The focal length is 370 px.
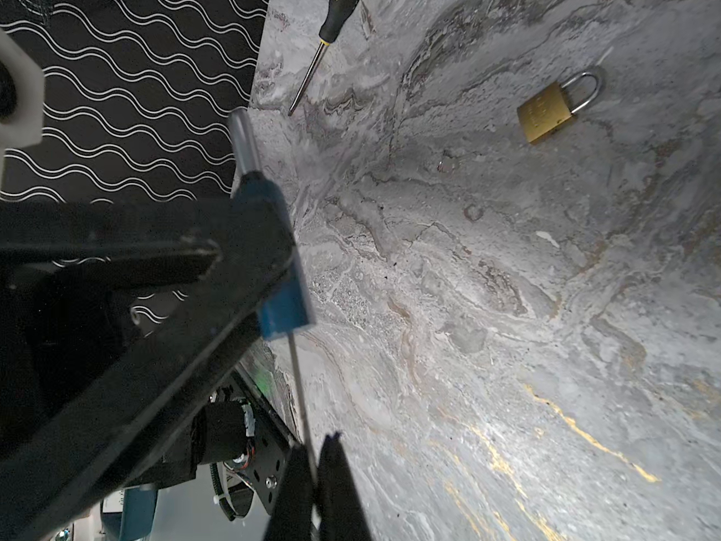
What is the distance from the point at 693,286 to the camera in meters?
0.18

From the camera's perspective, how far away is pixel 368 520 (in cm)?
30.7

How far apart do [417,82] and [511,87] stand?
8.8cm

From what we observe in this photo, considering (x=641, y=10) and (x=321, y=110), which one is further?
(x=321, y=110)

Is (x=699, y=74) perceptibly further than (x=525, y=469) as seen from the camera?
No

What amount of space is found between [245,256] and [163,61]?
0.64 m

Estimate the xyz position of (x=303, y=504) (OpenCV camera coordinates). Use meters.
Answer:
(-0.012, 0.042, 0.073)

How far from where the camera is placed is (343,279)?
1.181 ft

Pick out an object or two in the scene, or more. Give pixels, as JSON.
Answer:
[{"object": "screwdriver", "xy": [299, 388]}]

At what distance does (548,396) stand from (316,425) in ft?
0.73

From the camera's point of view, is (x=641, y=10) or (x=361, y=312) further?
(x=361, y=312)

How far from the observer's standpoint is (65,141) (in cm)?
49.5

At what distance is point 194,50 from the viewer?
58.0 cm

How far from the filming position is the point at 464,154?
27.2 centimetres

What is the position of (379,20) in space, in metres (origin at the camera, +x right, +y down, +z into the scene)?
(0.017, -0.229, 0.356)

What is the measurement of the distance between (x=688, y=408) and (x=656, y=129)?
11.9cm

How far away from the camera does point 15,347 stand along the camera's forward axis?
0.07 metres

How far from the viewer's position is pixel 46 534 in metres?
0.06
